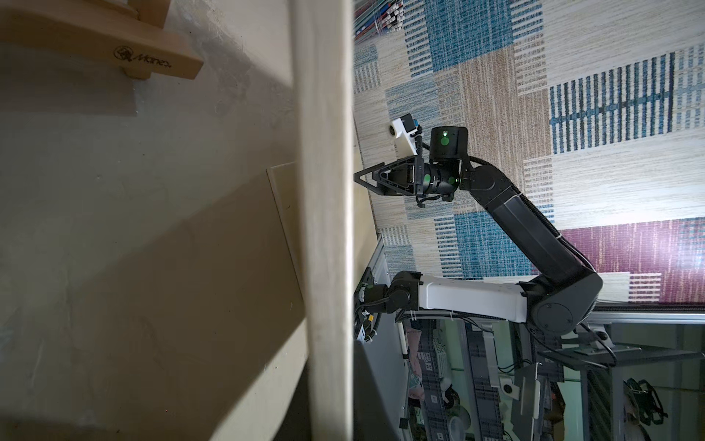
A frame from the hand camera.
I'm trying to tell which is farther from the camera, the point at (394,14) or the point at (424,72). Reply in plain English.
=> That would be the point at (424,72).
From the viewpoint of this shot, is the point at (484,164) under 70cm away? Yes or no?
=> Yes.
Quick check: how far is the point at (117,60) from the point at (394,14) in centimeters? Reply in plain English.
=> I'd say 56.7cm.
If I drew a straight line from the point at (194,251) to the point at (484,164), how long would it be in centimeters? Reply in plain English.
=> 50.2cm or so.
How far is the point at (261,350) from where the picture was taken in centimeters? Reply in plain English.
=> Its depth is about 28.9cm.
